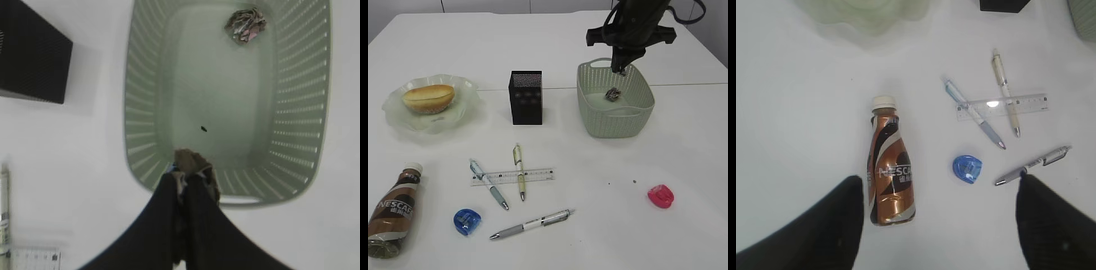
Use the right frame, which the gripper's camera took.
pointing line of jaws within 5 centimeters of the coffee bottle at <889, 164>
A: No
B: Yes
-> A
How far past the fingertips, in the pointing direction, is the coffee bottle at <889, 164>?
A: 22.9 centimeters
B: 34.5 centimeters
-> A
